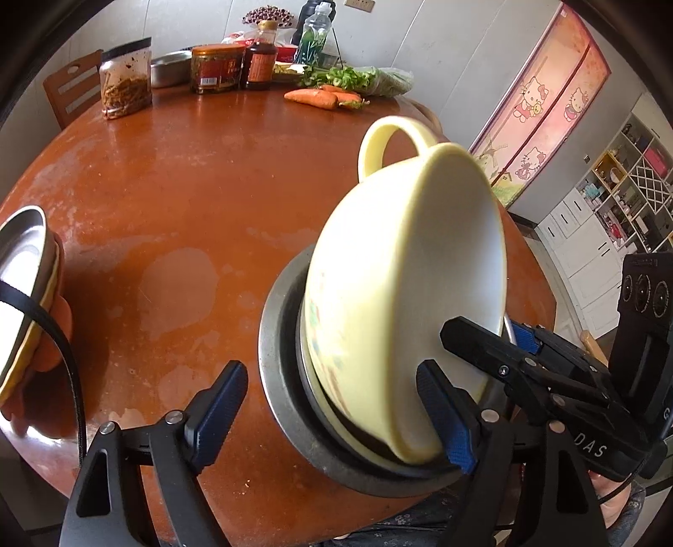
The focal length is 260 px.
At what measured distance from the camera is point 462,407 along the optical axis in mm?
72

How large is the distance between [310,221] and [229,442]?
170 millimetres

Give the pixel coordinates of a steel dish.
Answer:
(168, 70)

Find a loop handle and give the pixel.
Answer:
[373, 146]

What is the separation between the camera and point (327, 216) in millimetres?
214

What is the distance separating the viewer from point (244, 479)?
0.10 metres

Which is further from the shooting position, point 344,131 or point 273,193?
point 344,131

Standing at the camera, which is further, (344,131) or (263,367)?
(344,131)

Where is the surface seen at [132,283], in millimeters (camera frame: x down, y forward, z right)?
(-7, 134, -135)

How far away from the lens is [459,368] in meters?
0.12

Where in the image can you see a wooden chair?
[72,88]

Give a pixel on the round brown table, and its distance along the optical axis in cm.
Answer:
(189,189), 18.8 cm

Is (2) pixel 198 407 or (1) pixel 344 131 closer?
(2) pixel 198 407

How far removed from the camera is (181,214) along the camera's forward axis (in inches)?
6.81

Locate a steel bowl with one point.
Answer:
(278, 370)

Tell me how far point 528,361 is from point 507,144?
1998mm

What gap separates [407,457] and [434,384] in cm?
2.9

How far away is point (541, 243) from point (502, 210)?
284.1 cm

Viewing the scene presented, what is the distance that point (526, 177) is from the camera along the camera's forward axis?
5.195ft

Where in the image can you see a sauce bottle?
(261, 59)

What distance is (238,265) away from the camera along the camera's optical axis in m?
0.17

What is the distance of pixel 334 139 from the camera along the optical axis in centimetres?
30.2

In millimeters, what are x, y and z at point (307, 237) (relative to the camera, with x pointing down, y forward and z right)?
(-43, 195, -20)
